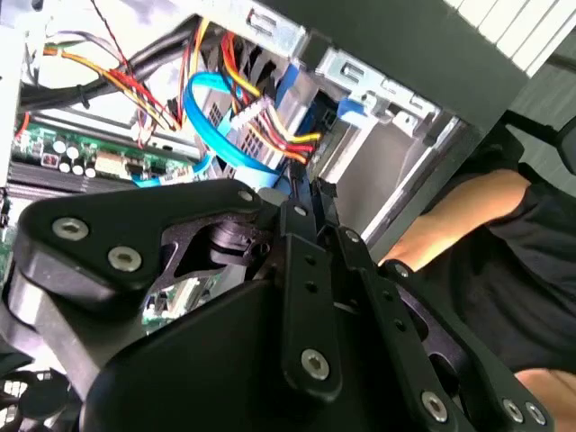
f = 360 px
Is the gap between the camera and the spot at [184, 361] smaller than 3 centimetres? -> no
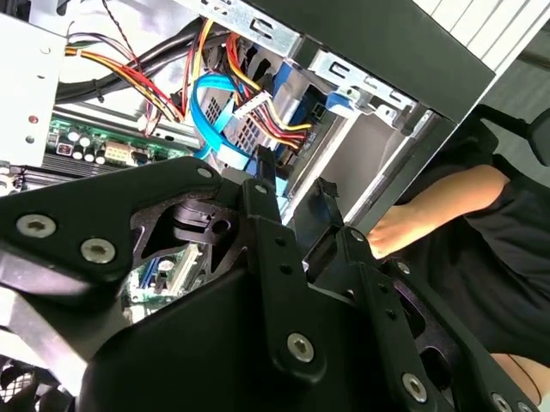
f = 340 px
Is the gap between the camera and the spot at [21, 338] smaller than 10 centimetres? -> yes
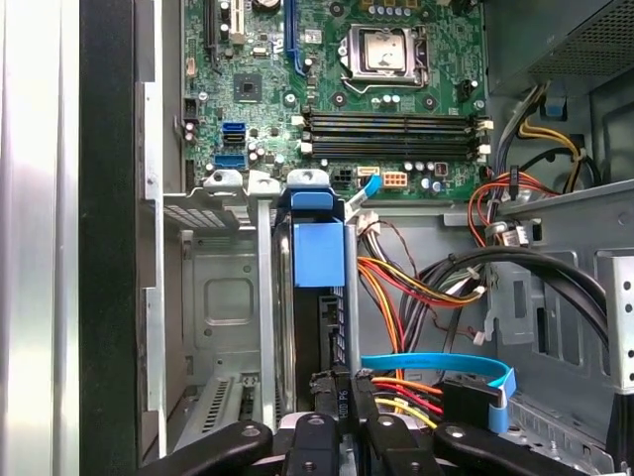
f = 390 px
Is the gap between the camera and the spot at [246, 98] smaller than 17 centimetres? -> no
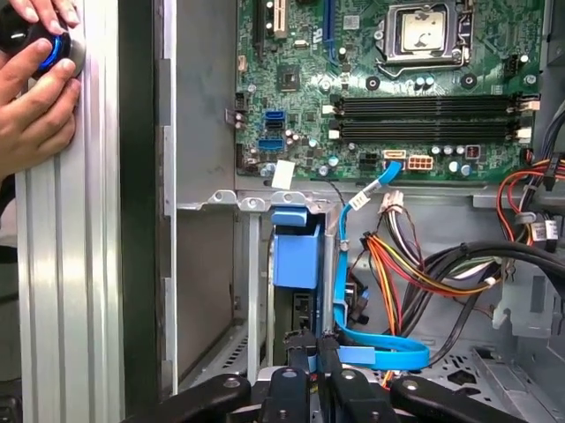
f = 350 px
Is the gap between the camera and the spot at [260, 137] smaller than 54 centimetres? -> yes
